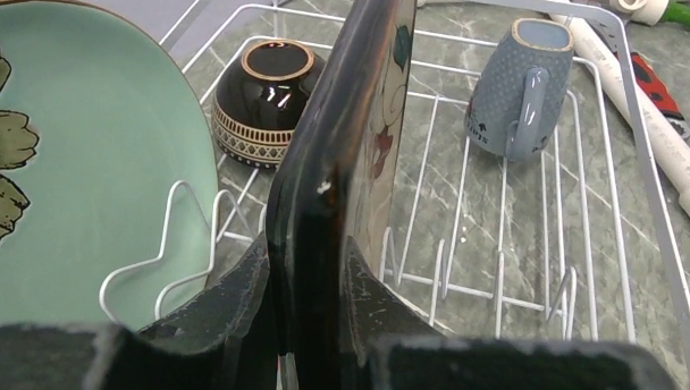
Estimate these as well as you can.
**Give the 3D distance separating point [292, 291] and point [156, 193]. Measure in m. No need to be exact.**
Approximately 0.19 m.

**Give the 3D distance separating point [226, 113] and point [472, 47]. Measure in m. No need to be exact.**
Approximately 0.31 m.

**Give the 3D distance separating point [641, 59] and point [140, 315]. Measure in m. No need to be exact.**
Approximately 0.53 m.

**Say whether point [226, 113] is located less than 0.2 m from the camera that shot this. (yes/no)**
no

**what depth is point [292, 291] at
Measure in m. No need to be exact.**
0.11 m.

**How much distance separates the camera from point [156, 193]? Measure in m. No need to be exact.**
Point [156, 193] sits about 0.27 m away.

**Which is at a greater distance from the camera, point [140, 315] or point [641, 59]?**
That would be point [641, 59].

**Camera distance of point [333, 205]? Measure in m. No need to be exact.**
0.10 m from the camera.

